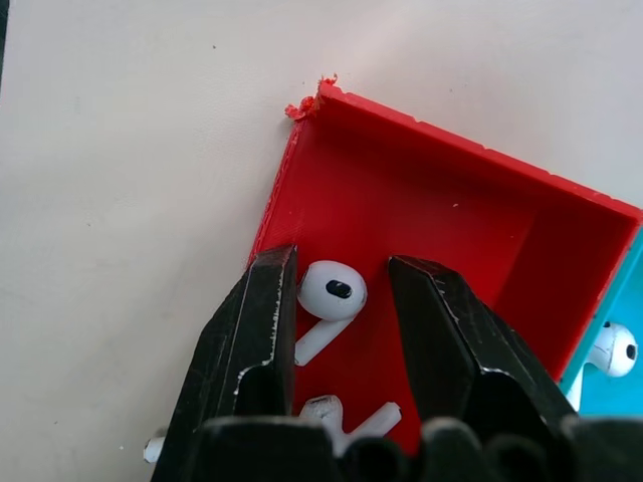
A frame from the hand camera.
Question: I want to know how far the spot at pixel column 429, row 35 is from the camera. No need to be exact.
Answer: 10 cm, roughly.

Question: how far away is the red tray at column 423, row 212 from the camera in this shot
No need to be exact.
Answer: That's 10 cm.

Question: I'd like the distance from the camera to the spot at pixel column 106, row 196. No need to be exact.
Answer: Roughly 10 cm from the viewpoint.

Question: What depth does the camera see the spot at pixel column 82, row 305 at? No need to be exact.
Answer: 11 cm.

